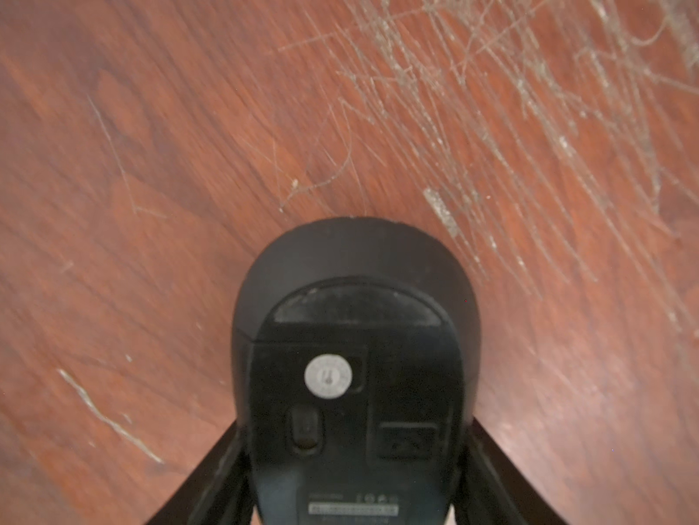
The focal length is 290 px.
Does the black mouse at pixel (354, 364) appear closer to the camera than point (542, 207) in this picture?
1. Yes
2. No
1. Yes
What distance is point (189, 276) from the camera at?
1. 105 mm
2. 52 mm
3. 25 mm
1. 105 mm
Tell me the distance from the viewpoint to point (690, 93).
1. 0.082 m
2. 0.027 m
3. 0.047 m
1. 0.082 m
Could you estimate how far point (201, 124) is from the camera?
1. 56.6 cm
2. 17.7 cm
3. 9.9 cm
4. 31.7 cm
3. 9.9 cm
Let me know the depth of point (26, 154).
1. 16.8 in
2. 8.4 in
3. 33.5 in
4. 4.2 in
4. 4.2 in
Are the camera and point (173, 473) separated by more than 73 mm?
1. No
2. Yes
2. Yes
